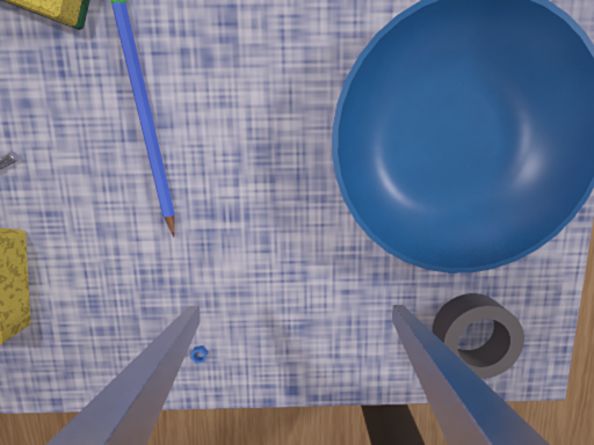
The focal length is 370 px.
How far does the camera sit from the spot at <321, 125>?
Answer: 21.4 cm
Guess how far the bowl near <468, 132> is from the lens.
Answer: 21.2 cm
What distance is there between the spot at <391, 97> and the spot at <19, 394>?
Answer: 30.3 cm
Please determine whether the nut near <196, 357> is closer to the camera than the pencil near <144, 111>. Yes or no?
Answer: no
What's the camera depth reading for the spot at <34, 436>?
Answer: 95.4 cm
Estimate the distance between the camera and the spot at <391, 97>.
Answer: 20.6 cm
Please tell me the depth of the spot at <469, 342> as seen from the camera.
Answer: 24.5 cm
